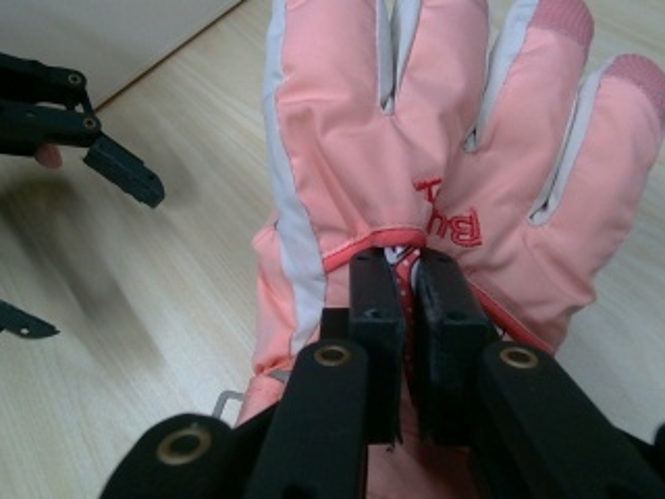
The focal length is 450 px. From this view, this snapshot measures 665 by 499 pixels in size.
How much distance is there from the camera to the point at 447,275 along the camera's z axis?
90 millimetres

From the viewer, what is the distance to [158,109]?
11.70 inches

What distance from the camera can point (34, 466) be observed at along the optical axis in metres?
0.217

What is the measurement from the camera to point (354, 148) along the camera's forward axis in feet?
0.331

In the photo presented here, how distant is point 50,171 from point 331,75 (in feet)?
0.873

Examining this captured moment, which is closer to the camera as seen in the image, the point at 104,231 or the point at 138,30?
the point at 104,231

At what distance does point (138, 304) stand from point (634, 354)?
0.233 m

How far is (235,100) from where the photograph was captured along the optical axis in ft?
0.931

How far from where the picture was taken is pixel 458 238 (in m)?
0.118

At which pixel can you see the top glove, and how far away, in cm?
(383, 134), 10.3 cm

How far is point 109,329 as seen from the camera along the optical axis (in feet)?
0.779

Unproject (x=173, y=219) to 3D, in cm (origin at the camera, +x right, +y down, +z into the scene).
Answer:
(-8.9, -1.7, 25.7)

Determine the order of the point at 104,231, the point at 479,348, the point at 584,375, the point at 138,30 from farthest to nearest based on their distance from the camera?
the point at 138,30 > the point at 104,231 > the point at 584,375 > the point at 479,348

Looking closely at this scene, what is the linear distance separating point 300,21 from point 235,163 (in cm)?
16.4

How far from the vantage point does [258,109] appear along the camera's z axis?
0.276m

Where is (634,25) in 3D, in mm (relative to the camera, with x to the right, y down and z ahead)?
(167, -124, 240)

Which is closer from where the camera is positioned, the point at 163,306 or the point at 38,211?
the point at 163,306

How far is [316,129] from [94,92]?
0.263 meters
